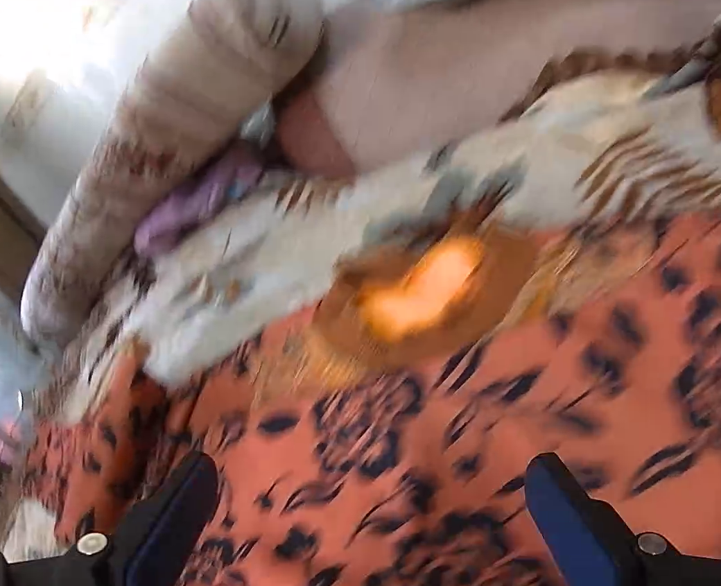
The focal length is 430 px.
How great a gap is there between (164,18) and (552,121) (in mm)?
740

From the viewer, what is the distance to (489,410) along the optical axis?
7.40 inches

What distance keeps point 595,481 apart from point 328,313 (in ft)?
0.692

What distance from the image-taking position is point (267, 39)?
349mm

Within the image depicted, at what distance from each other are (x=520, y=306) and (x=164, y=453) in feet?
0.926

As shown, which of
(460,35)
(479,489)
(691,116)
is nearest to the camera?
(479,489)

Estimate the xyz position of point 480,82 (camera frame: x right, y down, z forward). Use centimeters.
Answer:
(12.6, -22.8, 40.4)

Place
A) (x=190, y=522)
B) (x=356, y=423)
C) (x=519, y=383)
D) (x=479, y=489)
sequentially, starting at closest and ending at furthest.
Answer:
(x=190, y=522)
(x=479, y=489)
(x=519, y=383)
(x=356, y=423)

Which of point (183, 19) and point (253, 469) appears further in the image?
point (183, 19)

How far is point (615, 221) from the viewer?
0.225 metres

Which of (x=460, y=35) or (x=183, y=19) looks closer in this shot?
(x=183, y=19)

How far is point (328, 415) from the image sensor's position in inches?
9.29

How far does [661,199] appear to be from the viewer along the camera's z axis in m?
0.234

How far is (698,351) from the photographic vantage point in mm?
149

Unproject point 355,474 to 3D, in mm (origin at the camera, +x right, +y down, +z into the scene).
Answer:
(-3, 90, 198)

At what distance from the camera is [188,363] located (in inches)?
15.09

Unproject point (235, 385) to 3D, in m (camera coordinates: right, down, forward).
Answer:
(-0.097, 0.070, 0.315)

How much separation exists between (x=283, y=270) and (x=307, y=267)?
3.1 centimetres

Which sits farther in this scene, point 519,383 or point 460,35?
point 460,35

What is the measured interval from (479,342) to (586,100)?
11.44 inches

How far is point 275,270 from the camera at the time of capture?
16.72 inches

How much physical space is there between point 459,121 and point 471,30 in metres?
0.106

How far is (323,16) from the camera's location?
45.6 centimetres
